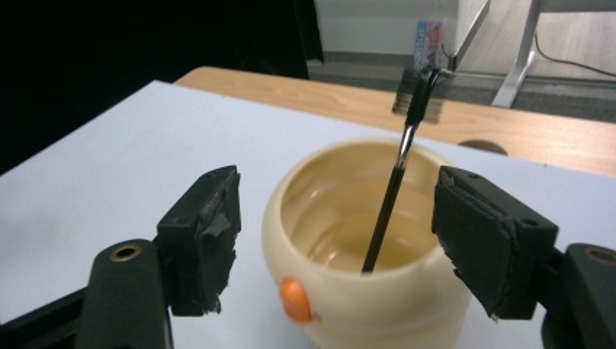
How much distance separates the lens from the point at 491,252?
73 millimetres

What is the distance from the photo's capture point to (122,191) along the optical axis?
0.356 metres

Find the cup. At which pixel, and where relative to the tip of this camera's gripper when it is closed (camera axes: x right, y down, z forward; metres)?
(363,304), offset (0.012, 0.042, 0.005)

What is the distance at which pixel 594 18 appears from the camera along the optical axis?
5.062ft

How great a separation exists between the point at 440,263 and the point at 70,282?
308 millimetres

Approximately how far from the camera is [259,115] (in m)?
0.409

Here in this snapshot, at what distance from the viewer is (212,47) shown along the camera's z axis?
4.162 feet

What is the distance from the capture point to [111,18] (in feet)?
3.010

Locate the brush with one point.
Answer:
[391,197]

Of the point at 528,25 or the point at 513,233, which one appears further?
the point at 528,25

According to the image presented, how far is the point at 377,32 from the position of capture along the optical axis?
1622mm

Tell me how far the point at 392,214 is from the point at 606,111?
137.1cm

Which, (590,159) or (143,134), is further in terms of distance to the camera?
(143,134)

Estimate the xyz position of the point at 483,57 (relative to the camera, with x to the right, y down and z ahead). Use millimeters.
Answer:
(870, -578, 1554)

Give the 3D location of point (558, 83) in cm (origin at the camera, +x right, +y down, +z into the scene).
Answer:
(101.0, -36.4, 126.0)

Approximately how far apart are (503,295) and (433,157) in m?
0.092

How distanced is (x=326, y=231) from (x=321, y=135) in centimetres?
15.7

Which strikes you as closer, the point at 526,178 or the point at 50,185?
the point at 526,178

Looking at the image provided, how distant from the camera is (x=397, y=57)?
5.395 ft
